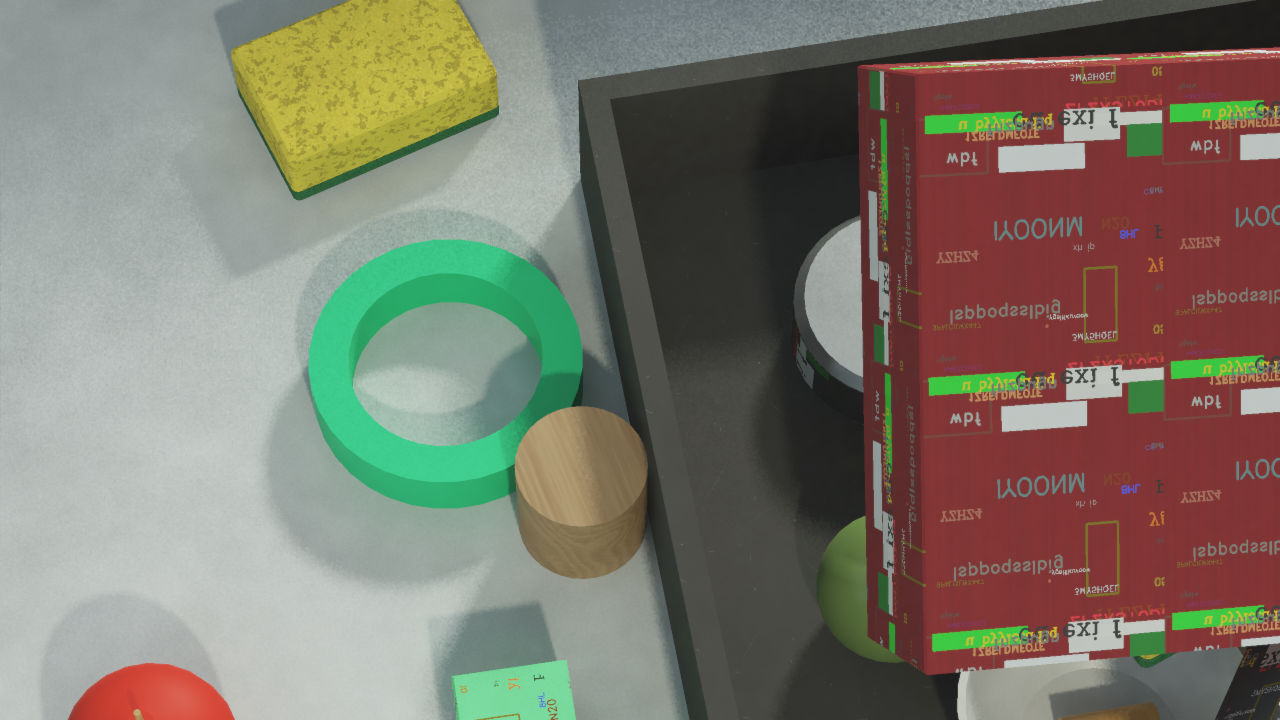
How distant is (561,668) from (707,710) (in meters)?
0.070

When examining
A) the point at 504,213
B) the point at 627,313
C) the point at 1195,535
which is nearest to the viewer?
the point at 1195,535

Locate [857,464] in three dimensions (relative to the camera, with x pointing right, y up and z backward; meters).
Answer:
(0.085, -0.041, -1.339)

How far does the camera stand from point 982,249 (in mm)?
1126

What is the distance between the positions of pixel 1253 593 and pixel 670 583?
0.747 ft

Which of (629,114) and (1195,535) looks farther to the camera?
(629,114)

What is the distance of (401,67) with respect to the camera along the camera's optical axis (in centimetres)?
138.7

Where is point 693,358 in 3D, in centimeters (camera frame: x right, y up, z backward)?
(2.1, 0.1, -136.0)

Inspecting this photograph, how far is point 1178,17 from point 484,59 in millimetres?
278

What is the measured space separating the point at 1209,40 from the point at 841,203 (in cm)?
16.1

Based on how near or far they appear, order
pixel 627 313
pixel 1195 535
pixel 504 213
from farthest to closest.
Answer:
pixel 504 213
pixel 627 313
pixel 1195 535

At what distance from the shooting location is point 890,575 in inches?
46.00

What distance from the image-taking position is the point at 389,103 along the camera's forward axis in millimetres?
1379

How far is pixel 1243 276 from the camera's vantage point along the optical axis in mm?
1152

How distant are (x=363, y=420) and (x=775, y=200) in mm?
197

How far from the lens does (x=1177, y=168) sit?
114.0cm

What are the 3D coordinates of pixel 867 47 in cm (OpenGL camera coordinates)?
(8.9, 12.3, -134.3)

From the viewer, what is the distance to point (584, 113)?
1330 millimetres

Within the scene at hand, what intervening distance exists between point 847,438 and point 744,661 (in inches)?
4.06

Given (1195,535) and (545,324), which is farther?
(545,324)

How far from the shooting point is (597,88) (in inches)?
52.50

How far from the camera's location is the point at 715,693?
1217 mm
